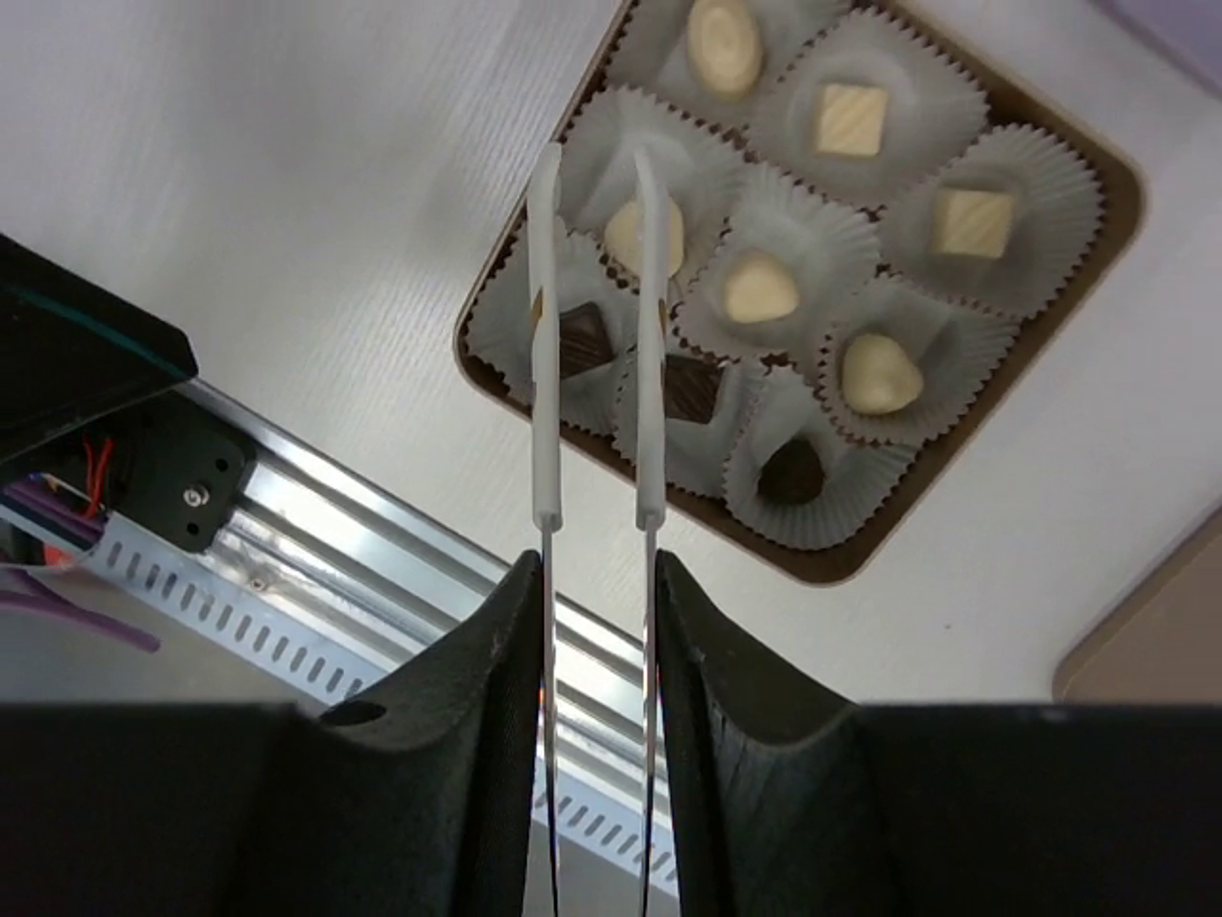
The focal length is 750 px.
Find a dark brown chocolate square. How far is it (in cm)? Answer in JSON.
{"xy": [690, 381], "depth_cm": 31.6}
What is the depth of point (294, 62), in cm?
30.5
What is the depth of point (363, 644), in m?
0.39
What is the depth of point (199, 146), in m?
0.32
